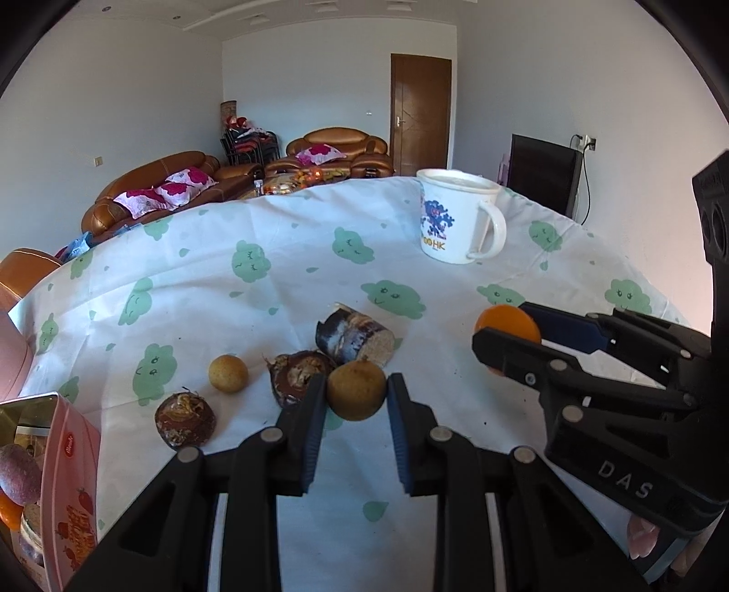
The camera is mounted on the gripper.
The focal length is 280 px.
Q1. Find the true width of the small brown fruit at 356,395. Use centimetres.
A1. I'd say 2.4 centimetres.

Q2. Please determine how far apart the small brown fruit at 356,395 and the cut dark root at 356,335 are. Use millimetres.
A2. About 63 millimetres.

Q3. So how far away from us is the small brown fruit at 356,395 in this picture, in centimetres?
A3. 10.6 centimetres.

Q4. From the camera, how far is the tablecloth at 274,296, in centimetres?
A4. The depth is 24.8 centimetres.

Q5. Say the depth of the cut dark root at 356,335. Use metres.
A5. It's about 0.166 metres away.

